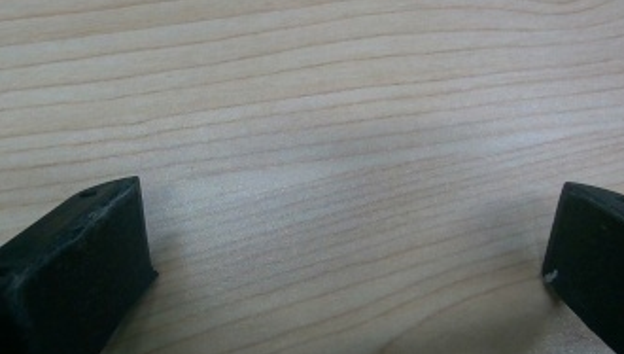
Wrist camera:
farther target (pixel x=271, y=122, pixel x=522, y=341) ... pixel x=271, y=122
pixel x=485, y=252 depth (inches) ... 3.8
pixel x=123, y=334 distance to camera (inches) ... 3.5
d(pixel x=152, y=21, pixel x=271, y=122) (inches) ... 2.1
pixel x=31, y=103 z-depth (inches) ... 4.4
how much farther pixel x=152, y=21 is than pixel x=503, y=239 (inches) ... 1.1
